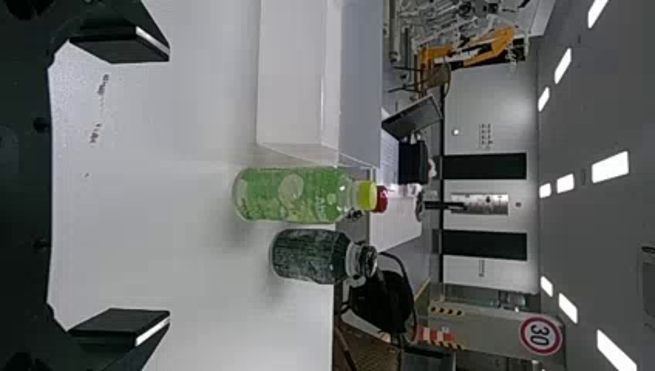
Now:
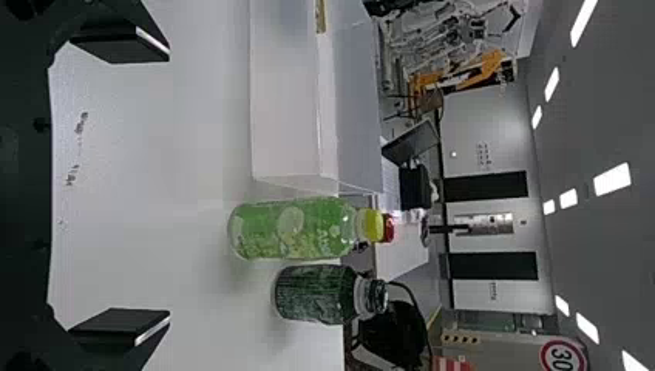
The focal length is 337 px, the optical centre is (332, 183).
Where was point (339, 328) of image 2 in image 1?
[329, 288]
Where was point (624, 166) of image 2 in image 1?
[624, 154]
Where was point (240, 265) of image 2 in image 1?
[242, 223]
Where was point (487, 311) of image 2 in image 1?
[474, 287]
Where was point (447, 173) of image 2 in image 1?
[447, 151]
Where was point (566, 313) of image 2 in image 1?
[549, 293]
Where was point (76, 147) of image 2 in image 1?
[98, 108]
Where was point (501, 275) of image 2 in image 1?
[491, 254]
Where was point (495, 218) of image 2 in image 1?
[491, 198]
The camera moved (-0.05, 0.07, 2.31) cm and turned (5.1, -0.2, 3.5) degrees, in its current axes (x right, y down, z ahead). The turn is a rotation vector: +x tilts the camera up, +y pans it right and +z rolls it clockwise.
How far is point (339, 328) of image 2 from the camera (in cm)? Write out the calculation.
In image 1: (329, 288)
Lens distortion: small
Without the rotation = (329, 288) rotated by (-5.1, 0.2, -3.5) degrees = (338, 322)
Parallax in y = 322 - 328 = -6 px, too small to triangulate
Depth ≈ 58.3 cm
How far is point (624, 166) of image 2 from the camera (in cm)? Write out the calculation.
In image 1: (624, 154)
Lens distortion: small
Without the rotation = (624, 154) rotated by (-5.1, 0.2, -3.5) degrees = (623, 166)
Parallax in x = 623 - 624 = -1 px, too small to triangulate
Depth ≈ 388.8 cm
